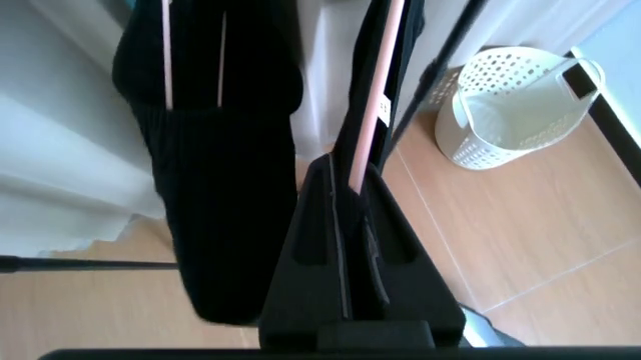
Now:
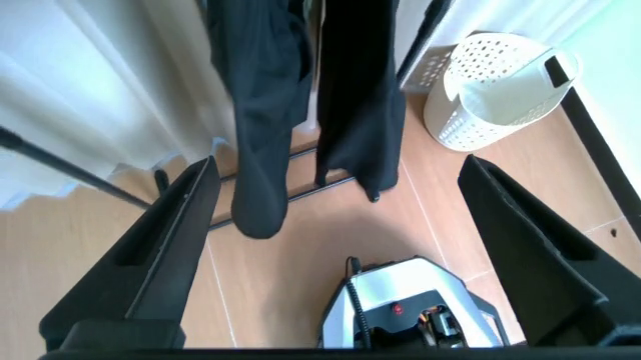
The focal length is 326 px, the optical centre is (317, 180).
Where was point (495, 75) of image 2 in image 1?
[508, 87]
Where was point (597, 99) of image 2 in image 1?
[626, 101]
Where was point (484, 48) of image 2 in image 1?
[494, 62]
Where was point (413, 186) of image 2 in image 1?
[428, 210]
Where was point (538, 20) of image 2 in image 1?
[552, 28]
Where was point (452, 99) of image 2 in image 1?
[462, 126]
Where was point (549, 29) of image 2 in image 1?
[565, 33]
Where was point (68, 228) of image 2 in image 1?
[91, 281]
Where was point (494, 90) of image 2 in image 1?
[509, 102]
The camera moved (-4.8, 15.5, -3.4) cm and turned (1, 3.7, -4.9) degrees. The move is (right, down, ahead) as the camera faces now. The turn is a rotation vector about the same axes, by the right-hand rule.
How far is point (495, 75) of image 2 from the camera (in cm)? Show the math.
Match in image 1: (508, 87)
Lens distortion: small
Without the rotation = (508, 87) rotated by (-1, -3.7, 4.9) degrees = (487, 111)
Parallax in y = 111 - 75 = 36 px
Pixels from centre = 111 - 180 = -69 px
Depth = (focal length × move down - pixels from centre × move ahead) / parallax = (326 × 15.5 - (-69) × (-3.4)) / 36 = (5053 - 234.6) / 36 = 4818.4 / 36 = 133.8 cm
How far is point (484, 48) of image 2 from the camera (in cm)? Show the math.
Match in image 1: (494, 62)
Lens distortion: small
Without the rotation = (494, 62) rotated by (-1, -3.7, 4.9) degrees = (475, 86)
Parallax in y = 86 - 48 = 38 px
Pixels from centre = 86 - 180 = -94 px
Depth = (focal length × move down - pixels from centre × move ahead) / parallax = (326 × 15.5 - (-94) × (-3.4)) / 38 = (5053 - 319.6) / 38 = 4733.4 / 38 = 124.6 cm
